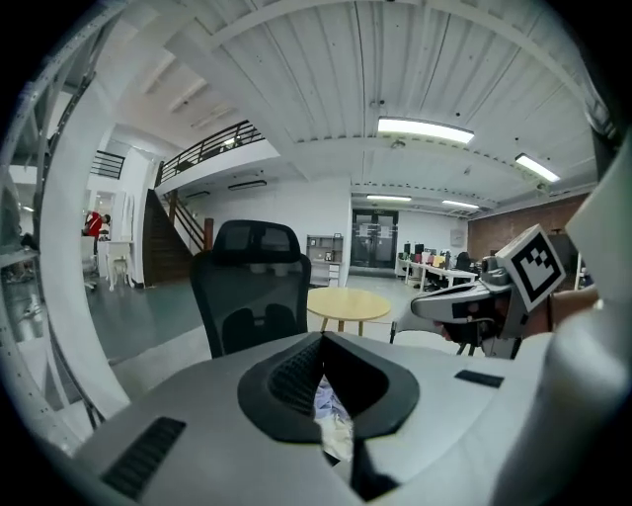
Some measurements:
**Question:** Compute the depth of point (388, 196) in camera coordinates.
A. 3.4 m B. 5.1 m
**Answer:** A.

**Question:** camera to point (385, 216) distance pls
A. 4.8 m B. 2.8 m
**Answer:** A.

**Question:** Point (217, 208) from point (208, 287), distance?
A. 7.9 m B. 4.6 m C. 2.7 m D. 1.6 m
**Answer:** B.

